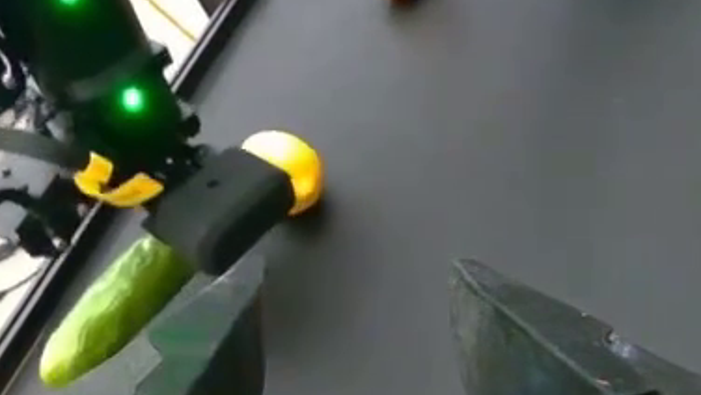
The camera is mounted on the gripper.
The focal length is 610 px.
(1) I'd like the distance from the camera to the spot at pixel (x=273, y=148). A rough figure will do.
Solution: ~0.39 meters
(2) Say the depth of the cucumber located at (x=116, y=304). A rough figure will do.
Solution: ~0.36 meters
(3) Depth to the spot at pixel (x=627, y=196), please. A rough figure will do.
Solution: ~0.33 meters
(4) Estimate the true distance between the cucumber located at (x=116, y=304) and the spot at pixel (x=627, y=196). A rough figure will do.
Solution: ~0.30 meters
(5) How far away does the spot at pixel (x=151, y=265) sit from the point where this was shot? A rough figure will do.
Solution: ~0.37 meters
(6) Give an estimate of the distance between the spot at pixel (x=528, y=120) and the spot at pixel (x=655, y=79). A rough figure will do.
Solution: ~0.08 meters
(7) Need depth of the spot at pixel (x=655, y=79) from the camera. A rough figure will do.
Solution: ~0.38 meters
